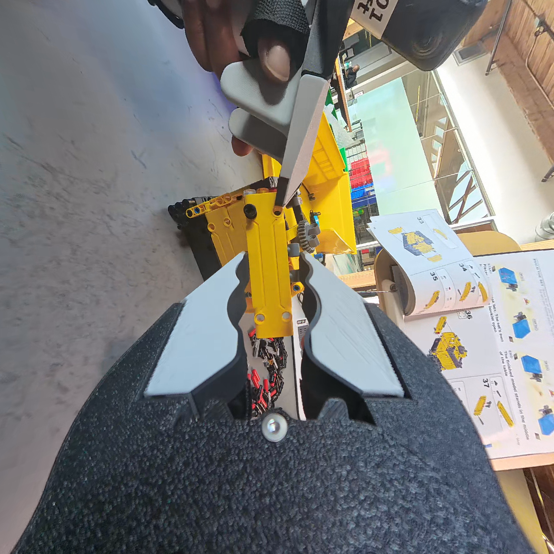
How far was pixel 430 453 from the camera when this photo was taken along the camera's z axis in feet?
0.166

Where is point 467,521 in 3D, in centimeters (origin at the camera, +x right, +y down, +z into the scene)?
(3.2, 4.1, 3.9)

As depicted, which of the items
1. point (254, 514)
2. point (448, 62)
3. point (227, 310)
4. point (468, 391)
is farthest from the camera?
point (448, 62)

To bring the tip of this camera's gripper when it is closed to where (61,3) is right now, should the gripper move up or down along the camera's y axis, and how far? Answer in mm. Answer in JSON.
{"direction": "up", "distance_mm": 161}

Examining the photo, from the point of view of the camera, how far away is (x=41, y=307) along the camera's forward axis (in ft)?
0.384

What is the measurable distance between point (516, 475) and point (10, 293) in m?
5.570

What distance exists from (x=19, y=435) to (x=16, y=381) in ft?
0.077

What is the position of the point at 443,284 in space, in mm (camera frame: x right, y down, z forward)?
(225, 10, 315)

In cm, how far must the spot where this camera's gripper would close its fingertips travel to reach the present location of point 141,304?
10.2

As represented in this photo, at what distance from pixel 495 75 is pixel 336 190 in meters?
5.850

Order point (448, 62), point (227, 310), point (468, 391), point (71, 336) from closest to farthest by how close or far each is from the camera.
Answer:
point (227, 310) < point (71, 336) < point (468, 391) < point (448, 62)

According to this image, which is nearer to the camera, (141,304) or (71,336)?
(71,336)

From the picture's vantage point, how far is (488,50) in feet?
13.579

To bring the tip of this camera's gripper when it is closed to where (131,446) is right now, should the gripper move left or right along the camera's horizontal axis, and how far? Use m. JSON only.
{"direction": "left", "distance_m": 0.032}

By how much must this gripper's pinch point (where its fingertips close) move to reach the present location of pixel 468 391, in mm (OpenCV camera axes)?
(271, 177, 177)

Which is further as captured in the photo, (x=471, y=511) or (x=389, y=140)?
(x=389, y=140)

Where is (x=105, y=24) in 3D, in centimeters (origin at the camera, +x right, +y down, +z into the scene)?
(-12.9, -19.0, 17.5)

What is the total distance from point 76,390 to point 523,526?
5.301 metres

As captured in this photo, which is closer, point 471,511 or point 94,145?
point 471,511

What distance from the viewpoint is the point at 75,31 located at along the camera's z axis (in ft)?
0.507

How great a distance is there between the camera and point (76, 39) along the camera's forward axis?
15.4 cm

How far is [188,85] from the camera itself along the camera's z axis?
0.253 m

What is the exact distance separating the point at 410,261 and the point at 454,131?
5436mm

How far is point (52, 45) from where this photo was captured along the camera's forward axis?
0.462ft

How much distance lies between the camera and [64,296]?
126mm

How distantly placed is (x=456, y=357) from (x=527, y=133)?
5218mm

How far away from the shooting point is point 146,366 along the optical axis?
0.225ft
